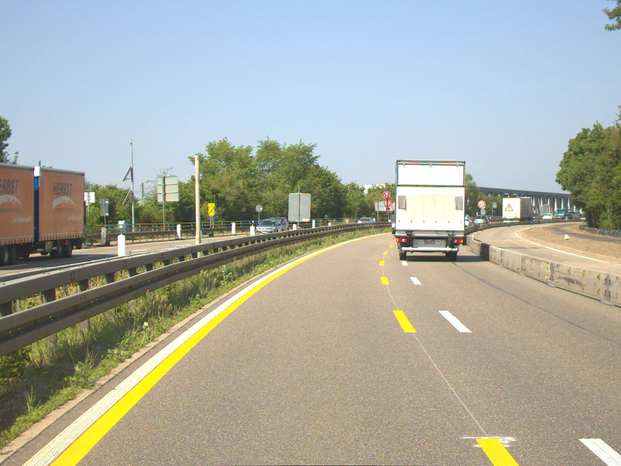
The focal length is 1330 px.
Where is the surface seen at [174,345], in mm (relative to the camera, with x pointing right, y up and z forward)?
(-1638, -1354, 16073)

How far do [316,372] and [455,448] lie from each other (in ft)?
15.0

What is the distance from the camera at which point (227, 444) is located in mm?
9058

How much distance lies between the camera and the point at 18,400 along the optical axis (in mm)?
10830

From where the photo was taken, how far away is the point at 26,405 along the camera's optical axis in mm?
10634

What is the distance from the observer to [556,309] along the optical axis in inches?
891

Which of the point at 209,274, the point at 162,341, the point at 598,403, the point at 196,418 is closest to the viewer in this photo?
the point at 196,418

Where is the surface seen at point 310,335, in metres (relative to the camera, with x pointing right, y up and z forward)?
(0.00, -1.34, 17.56)

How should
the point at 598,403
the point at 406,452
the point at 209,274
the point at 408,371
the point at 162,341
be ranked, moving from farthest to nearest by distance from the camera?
the point at 209,274 > the point at 162,341 > the point at 408,371 > the point at 598,403 > the point at 406,452

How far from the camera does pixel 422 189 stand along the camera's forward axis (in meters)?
43.6

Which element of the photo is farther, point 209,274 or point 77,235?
point 77,235

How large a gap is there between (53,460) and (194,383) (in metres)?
4.04

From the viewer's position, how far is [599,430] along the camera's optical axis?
9748 millimetres

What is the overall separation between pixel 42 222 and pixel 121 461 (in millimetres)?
48483

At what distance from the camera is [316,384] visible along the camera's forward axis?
40.4 ft

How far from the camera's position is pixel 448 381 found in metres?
12.5

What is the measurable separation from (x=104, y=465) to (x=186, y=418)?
1.98 m

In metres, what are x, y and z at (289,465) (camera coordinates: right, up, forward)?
(-0.13, -1.43, 8.28)

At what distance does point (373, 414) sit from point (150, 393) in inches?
85.9

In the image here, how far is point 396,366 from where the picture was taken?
1385 centimetres

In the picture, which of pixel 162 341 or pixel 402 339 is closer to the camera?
pixel 162 341

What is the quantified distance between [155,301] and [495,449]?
11.1 metres

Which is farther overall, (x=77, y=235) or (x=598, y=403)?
(x=77, y=235)
